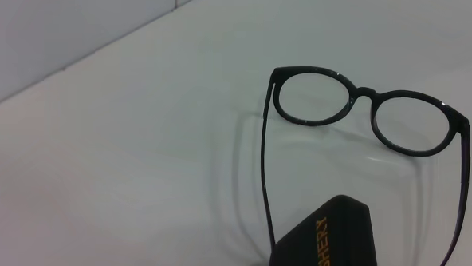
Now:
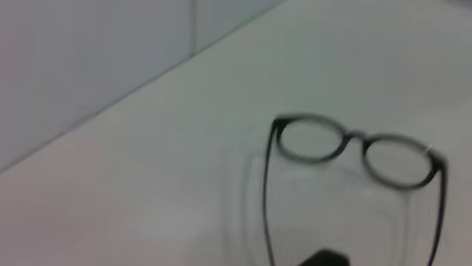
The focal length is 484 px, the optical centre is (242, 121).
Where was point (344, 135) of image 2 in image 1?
[351, 92]
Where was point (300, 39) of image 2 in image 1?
out of view
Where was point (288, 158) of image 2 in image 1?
[285, 120]
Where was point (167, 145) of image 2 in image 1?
[147, 103]
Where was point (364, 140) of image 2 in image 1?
[374, 99]
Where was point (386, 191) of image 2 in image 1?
[395, 158]
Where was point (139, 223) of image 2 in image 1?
[112, 187]
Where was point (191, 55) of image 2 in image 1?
[174, 8]
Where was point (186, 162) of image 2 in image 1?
[168, 122]
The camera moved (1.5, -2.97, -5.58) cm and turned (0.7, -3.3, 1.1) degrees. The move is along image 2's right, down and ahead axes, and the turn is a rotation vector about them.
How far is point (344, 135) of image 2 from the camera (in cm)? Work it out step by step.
In image 1: (351, 92)
Lens distortion: small
With the camera's turn undone = (351, 92) rotated by (-0.7, 3.3, -1.1) degrees = (380, 95)
Shift in y = 95 - 135 = -40 px
Pixels from centre = 95 - 121 = -26 px
Depth = (focal length * move down - pixels from centre * move ahead) / shift = (484 * (-2.97) - (-26) * (-5.58)) / (-40) = (-1437.48 - 145.08) / (-40) = -1582.56 / (-40) = 39.6 cm
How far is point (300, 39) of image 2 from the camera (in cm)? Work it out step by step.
In image 1: out of view, so can't triangulate
Depth ≈ 57.9 cm
